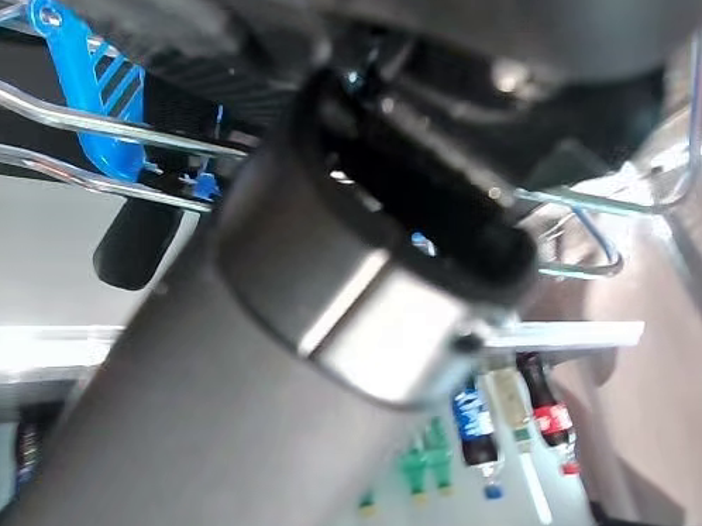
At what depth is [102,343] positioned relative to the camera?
0.408 m

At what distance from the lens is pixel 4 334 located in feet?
1.209

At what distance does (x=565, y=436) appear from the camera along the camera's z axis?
0.741 m

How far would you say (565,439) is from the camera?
741mm

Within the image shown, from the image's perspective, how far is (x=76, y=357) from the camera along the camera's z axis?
0.397 metres

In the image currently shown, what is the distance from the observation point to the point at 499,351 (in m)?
0.733

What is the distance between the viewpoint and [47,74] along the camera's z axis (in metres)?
0.522

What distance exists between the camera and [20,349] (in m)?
0.373

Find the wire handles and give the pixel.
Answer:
[11,150]
